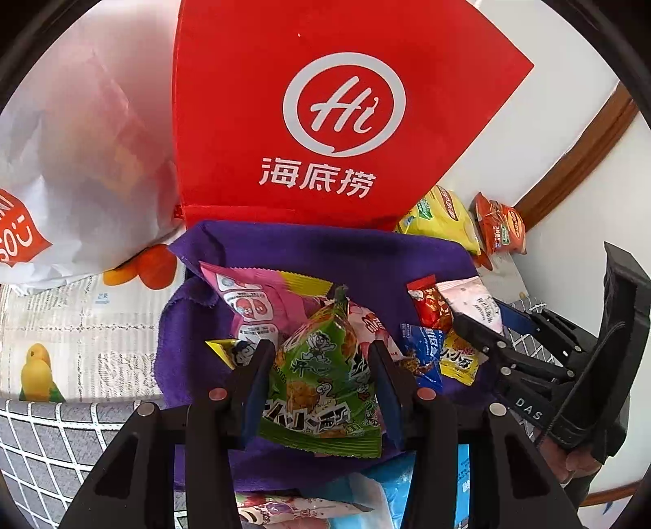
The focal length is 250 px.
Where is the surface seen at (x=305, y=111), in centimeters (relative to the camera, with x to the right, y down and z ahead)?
(-1.0, -11.1, 13.4)

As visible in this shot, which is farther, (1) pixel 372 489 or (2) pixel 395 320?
(2) pixel 395 320

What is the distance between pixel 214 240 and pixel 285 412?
0.16 m

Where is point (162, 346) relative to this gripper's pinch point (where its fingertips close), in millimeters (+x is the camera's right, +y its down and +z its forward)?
(-107, 9, 11)

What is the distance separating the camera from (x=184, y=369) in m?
0.14

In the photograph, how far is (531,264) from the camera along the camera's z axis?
18.81 inches

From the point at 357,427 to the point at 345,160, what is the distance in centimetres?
17.7

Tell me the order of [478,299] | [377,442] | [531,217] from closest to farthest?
[377,442]
[478,299]
[531,217]

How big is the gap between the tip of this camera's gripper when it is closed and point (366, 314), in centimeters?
6.6

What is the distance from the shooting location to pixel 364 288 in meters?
0.25

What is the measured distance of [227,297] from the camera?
0.14m

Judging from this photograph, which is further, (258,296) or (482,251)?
(482,251)

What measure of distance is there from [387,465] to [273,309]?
13.7 cm

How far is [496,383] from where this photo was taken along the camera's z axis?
0.11 m

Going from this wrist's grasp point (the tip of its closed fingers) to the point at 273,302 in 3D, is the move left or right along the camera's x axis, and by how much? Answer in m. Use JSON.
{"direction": "left", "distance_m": 0.028}

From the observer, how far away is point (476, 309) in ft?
0.57

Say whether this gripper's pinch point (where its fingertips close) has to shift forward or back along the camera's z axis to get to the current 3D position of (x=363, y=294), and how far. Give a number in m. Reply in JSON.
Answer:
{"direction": "forward", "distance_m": 0.118}

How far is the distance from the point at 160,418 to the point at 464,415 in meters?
0.10

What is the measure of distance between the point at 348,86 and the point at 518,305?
42.8 cm

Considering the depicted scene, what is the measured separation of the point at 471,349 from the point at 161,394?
0.28 metres

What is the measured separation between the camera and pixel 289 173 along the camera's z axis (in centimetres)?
18.0

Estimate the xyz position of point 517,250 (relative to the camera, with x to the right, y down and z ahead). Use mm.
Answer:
(441, -72, 434)

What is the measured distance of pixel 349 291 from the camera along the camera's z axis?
246mm

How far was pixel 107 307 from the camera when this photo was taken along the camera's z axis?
6.40 inches

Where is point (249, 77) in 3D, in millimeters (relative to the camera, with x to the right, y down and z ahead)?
(-41, -118, 103)

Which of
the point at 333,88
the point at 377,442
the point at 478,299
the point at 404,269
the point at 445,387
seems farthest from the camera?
the point at 404,269

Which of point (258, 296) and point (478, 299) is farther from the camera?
point (478, 299)
